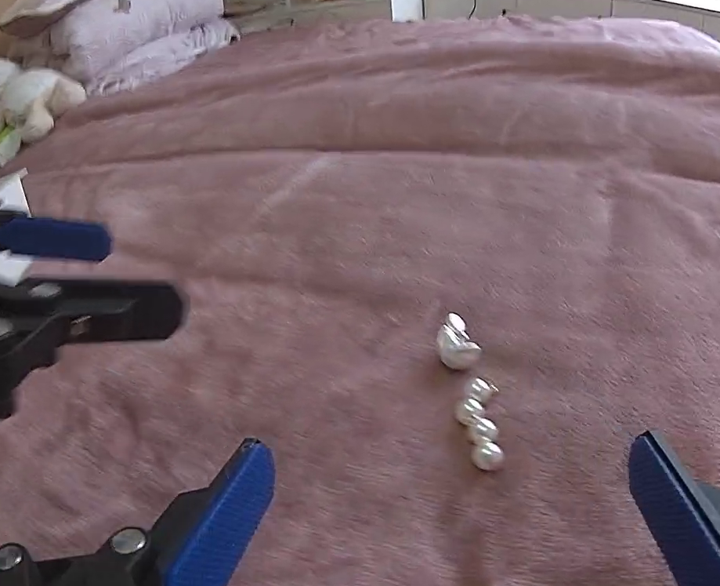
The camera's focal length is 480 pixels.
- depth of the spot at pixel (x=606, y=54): 0.509 m.
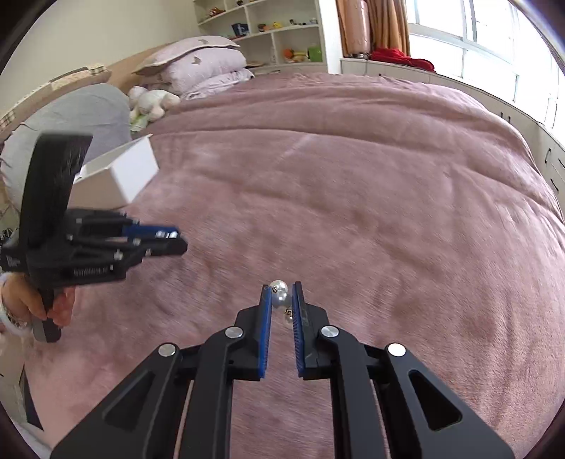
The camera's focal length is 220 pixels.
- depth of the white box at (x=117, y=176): 0.322 m.
